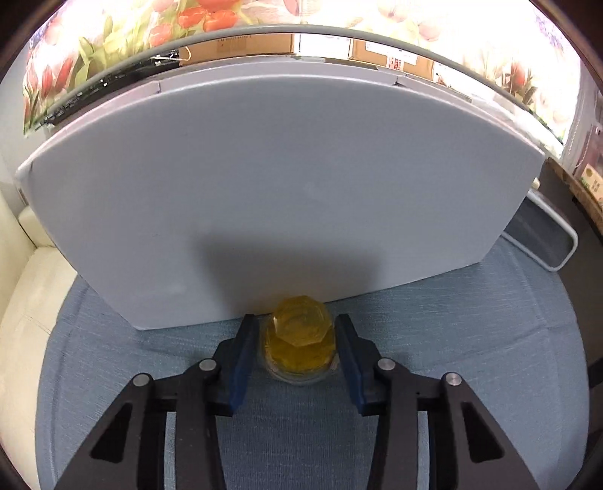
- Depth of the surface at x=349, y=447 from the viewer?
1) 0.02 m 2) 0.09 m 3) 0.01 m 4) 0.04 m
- 2)
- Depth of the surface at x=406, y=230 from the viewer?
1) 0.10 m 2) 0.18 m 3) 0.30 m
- 1)
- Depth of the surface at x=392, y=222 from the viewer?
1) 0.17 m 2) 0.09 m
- 2)
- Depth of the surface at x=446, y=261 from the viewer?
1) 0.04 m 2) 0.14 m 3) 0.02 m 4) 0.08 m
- 2)
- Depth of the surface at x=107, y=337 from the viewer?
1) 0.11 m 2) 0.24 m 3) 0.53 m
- 1)
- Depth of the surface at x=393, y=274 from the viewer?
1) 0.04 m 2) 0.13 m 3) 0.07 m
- 2)
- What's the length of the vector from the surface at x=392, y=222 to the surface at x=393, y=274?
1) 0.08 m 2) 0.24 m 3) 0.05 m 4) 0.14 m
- 3)
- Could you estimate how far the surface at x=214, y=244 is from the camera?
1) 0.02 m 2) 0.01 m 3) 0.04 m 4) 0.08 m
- 4)
